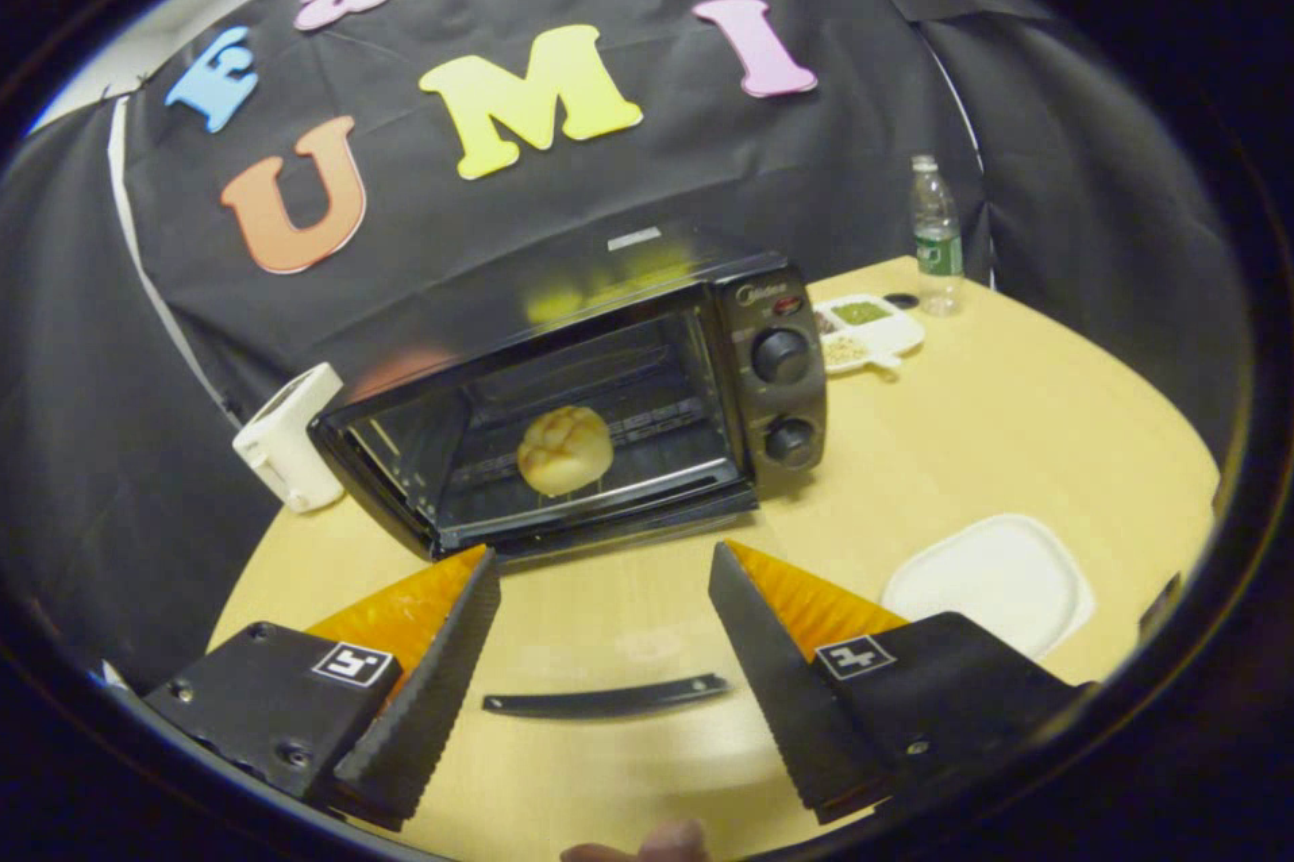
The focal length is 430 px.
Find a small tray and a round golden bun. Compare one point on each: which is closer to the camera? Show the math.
Small tray: at (865, 328), depth ≈ 43.8 cm
Round golden bun: at (566, 450), depth ≈ 35.7 cm
Compare the depths: 35.7 < 43.8
Closer: round golden bun
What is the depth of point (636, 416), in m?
0.421
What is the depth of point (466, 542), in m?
0.326
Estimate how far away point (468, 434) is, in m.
0.444
